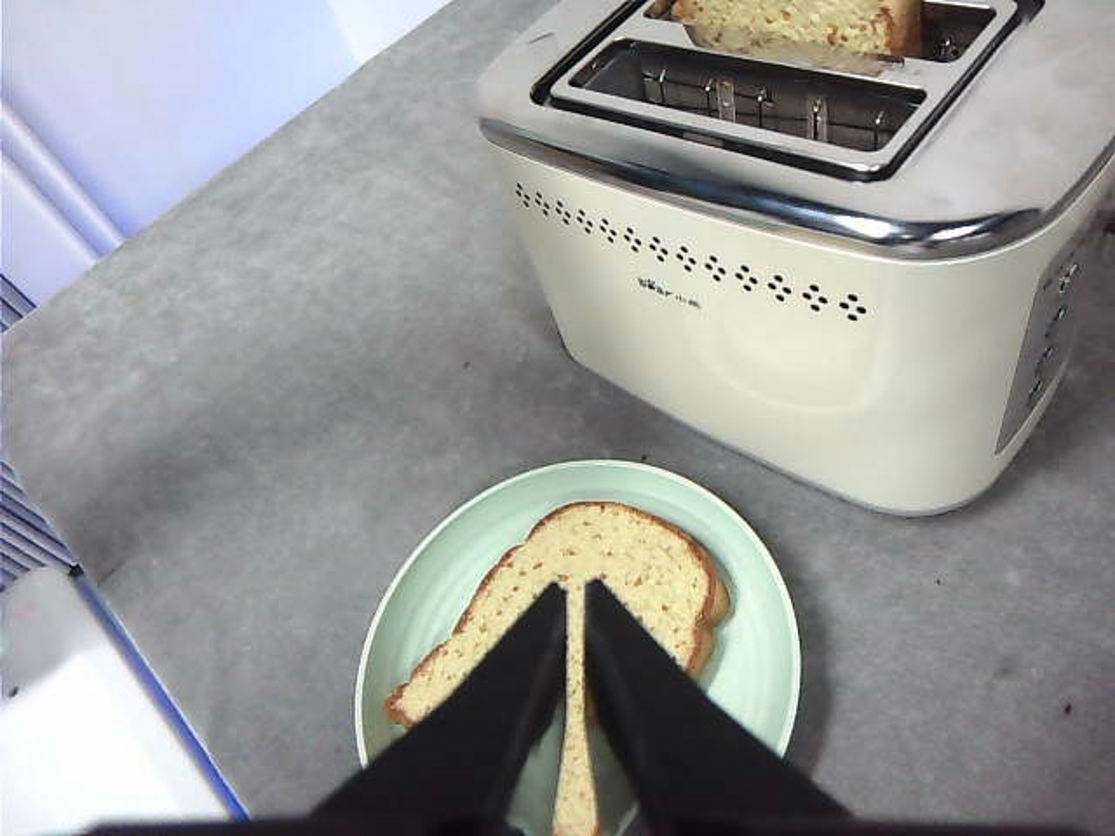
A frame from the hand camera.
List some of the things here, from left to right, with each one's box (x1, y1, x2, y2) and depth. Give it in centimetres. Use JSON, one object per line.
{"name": "light green plate", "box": [355, 460, 800, 836], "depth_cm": 33.9}
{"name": "bread slice", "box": [385, 502, 728, 836], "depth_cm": 35.9}
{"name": "cream toaster", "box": [479, 0, 1115, 516], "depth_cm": 25.3}

